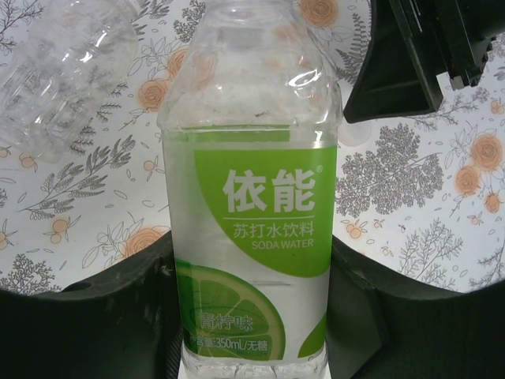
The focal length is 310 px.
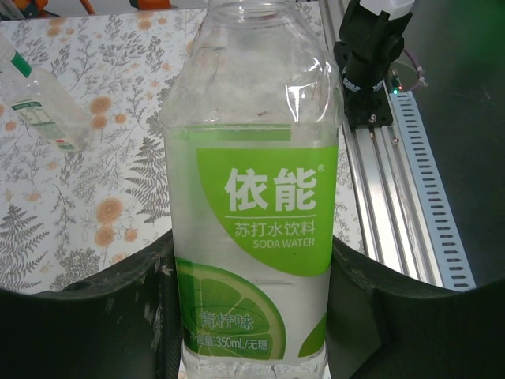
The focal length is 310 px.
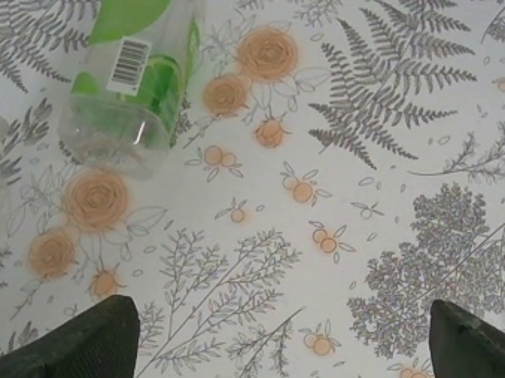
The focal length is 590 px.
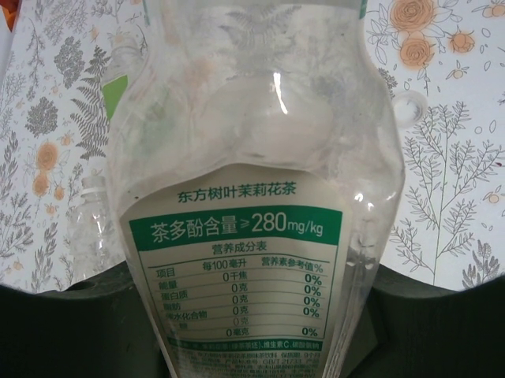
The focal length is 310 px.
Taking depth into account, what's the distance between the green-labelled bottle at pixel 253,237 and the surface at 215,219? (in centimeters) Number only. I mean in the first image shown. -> 1.2
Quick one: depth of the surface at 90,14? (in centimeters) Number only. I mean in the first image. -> 27.6
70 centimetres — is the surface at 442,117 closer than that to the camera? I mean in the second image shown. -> yes
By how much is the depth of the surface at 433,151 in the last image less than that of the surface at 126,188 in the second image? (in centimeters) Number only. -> 19.8
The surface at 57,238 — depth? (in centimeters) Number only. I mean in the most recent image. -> 42.2
